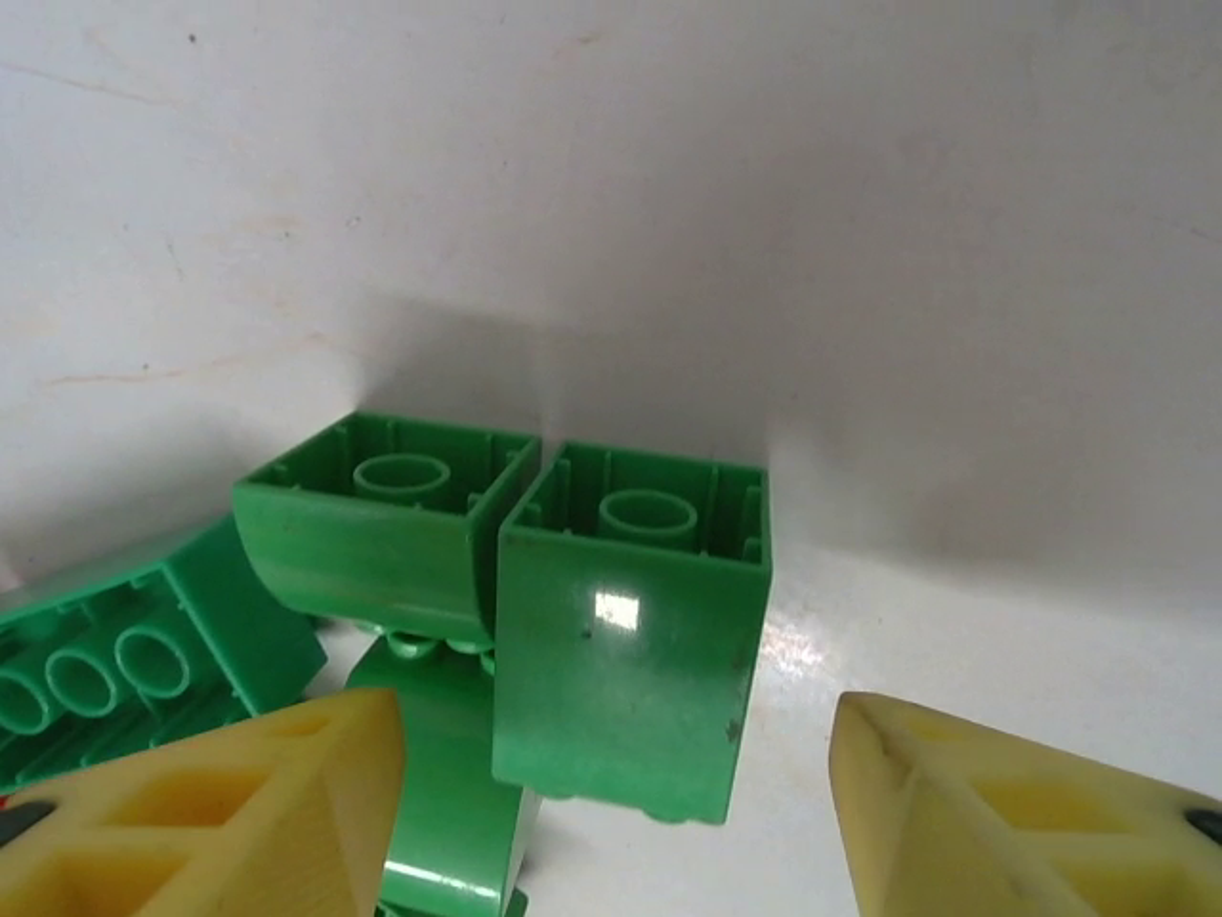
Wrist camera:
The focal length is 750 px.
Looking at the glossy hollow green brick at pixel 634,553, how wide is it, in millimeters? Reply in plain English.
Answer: A grasp on the glossy hollow green brick at pixel 634,553 requires a jaw opening of about 31 millimeters.
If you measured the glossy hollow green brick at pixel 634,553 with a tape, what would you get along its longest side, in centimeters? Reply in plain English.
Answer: The physical length of the glossy hollow green brick at pixel 634,553 comes to roughly 4.7 centimeters.
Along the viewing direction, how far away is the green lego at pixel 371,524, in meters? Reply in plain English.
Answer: Relative to the camera, the green lego at pixel 371,524 sits at a depth of 0.091 meters.
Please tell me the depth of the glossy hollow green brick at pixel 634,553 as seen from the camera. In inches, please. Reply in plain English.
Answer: The distance between the lens and the glossy hollow green brick at pixel 634,553 is 3.3 inches.
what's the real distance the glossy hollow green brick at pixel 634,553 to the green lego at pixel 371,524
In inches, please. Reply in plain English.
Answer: The segment joining the glossy hollow green brick at pixel 634,553 and the green lego at pixel 371,524 has a length of 1.3 inches.
